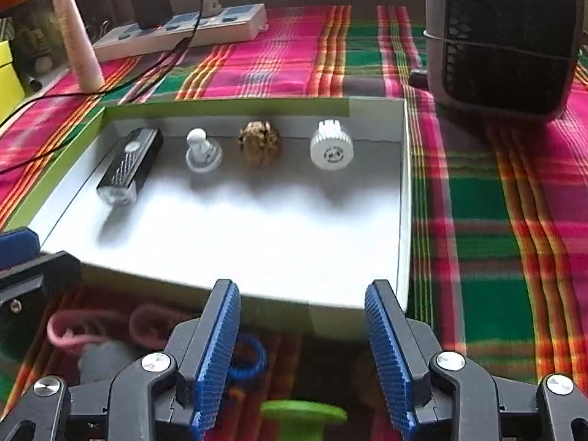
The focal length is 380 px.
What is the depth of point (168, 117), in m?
0.277
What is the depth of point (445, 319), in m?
0.162
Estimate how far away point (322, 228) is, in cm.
20.9
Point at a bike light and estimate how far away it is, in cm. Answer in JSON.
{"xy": [130, 166], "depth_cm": 23.7}
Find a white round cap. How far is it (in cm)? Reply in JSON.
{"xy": [331, 149], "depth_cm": 22.7}
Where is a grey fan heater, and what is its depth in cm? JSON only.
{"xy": [504, 27], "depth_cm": 20.6}
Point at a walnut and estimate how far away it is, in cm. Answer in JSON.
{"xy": [259, 144], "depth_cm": 23.4}
